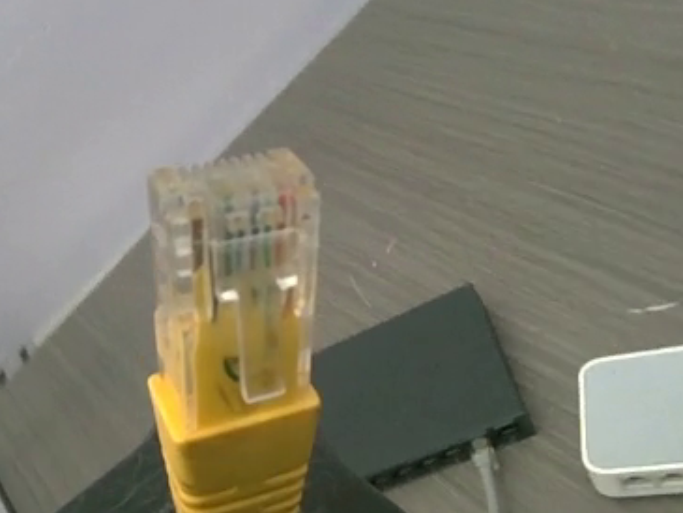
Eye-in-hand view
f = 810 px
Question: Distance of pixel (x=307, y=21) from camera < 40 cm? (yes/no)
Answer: no

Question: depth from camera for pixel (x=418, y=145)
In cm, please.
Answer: 63.7 cm

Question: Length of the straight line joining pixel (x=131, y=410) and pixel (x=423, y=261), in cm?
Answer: 24.6 cm

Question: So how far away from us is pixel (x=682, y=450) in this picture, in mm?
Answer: 378 mm

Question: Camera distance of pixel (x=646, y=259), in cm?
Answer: 48.3 cm

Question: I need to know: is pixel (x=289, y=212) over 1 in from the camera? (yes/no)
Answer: yes

